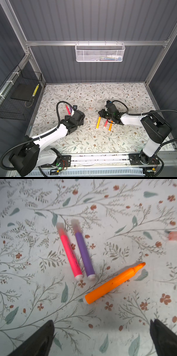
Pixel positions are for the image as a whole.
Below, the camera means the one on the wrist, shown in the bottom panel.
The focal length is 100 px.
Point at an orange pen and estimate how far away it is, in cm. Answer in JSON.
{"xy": [114, 283], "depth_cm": 16.8}
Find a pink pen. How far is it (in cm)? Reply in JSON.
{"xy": [70, 253], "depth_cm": 19.5}
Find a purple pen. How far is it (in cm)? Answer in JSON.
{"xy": [84, 253], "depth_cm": 19.4}
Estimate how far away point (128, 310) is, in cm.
16.5
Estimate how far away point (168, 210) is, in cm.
20.9
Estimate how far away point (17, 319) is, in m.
0.187
